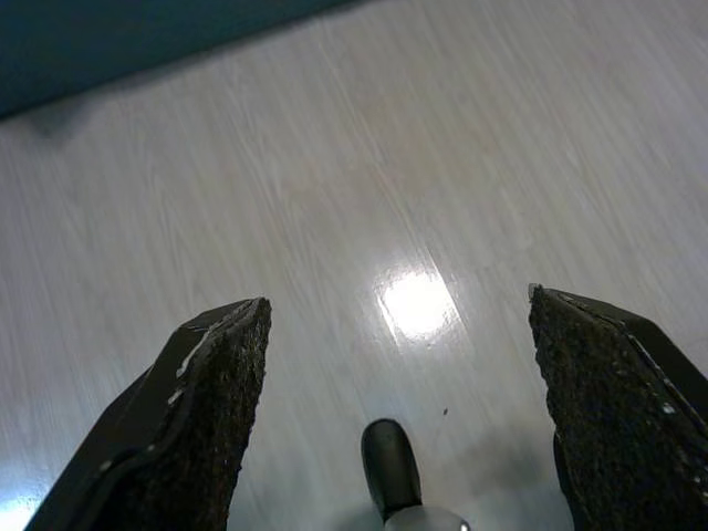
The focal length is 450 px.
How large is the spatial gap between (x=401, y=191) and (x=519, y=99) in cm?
26.6

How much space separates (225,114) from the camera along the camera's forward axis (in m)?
0.734

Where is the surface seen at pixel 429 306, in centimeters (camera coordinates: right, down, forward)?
(11.0, 6.3, 66.3)

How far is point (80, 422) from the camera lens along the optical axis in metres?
0.618

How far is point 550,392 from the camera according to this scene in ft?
0.310

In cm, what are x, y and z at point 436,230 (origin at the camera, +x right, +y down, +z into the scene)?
(12.5, -5.2, 69.2)

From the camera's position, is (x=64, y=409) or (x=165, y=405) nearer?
(x=165, y=405)

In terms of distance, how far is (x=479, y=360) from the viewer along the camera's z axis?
2.111 ft

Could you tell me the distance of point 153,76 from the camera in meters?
0.755

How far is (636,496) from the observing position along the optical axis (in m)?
0.065

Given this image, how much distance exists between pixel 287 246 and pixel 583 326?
2.023 ft

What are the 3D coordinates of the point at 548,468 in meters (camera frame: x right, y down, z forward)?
(0.262, 0.277, 0.607)

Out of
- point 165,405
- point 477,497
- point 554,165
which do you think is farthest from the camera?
point 554,165

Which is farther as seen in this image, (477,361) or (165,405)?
(477,361)

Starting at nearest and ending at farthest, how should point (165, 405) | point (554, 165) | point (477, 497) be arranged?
1. point (165, 405)
2. point (477, 497)
3. point (554, 165)

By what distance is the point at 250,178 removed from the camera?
70.6cm

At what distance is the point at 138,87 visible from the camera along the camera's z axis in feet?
2.460

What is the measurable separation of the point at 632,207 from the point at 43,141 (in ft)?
3.109

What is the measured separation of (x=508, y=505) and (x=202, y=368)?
0.651m

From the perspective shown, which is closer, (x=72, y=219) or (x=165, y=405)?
(x=165, y=405)

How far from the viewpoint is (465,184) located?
0.711m

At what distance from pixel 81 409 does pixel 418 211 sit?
0.558 meters

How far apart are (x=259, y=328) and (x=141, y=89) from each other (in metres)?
0.793
